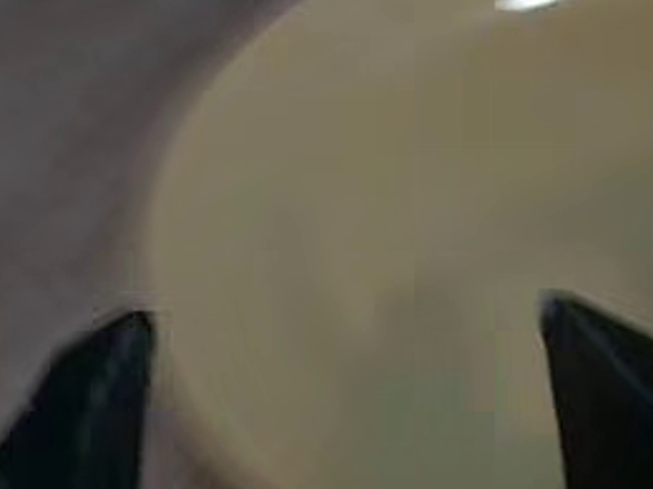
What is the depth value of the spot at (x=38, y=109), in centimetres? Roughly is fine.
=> 31
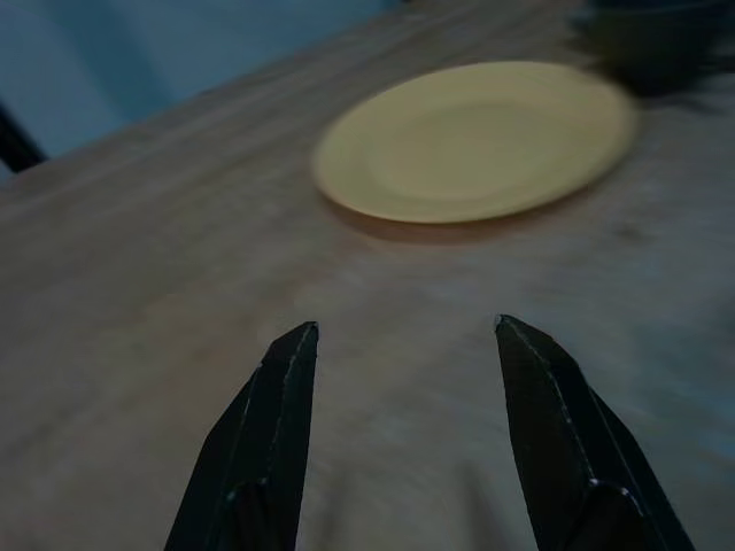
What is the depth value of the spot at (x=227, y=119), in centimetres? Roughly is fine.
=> 49
